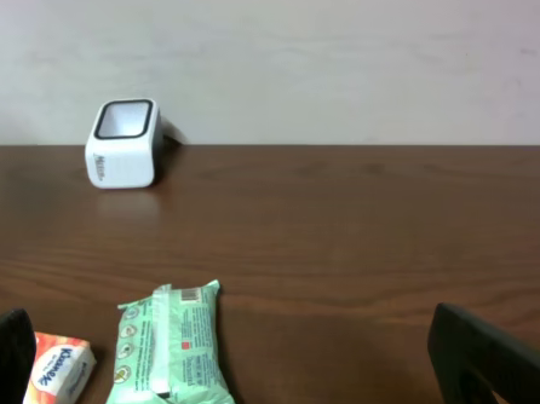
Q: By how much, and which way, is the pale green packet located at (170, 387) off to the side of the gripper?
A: 0.034 m left, approximately.
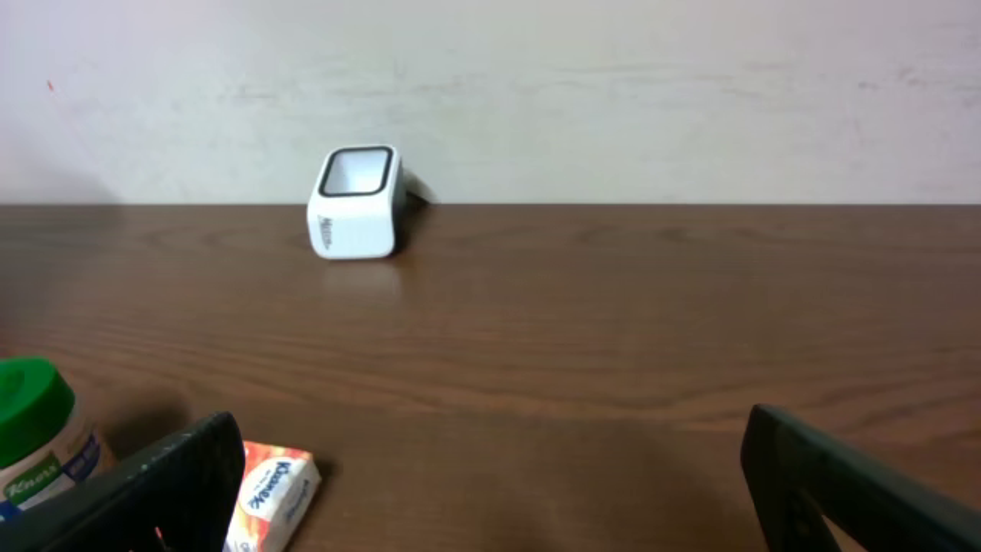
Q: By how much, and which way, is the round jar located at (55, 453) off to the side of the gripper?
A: 0.215 m left, approximately.
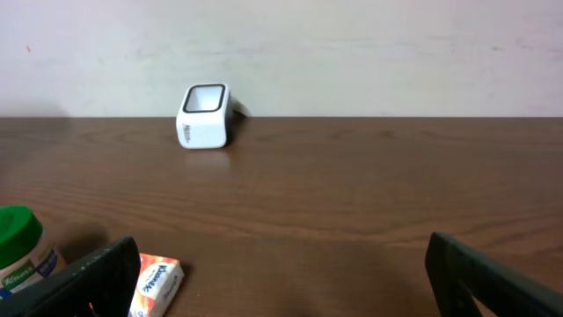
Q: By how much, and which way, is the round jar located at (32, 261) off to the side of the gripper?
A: 0.215 m left, approximately.
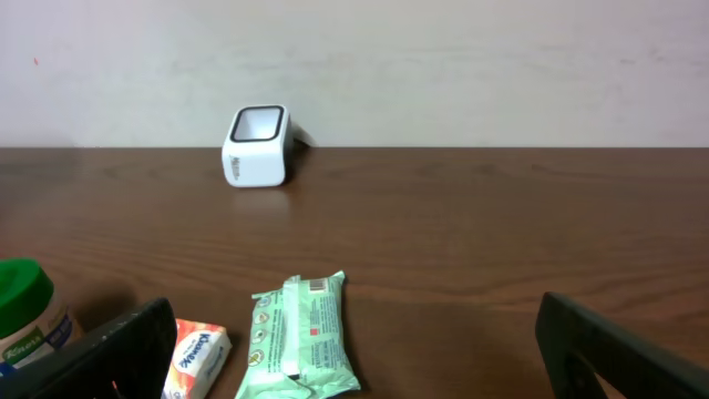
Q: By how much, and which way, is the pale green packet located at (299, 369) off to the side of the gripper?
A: 0.034 m left, approximately.
